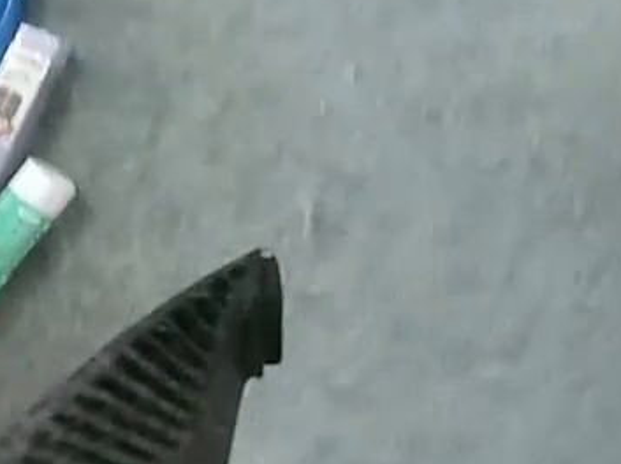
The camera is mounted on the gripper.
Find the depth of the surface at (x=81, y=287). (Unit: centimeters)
29.5
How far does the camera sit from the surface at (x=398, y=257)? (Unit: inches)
11.7
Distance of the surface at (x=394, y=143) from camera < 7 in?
nope
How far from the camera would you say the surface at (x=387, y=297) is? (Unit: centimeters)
29.7
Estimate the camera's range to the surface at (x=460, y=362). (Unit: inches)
11.7
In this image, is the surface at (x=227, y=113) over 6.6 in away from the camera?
yep
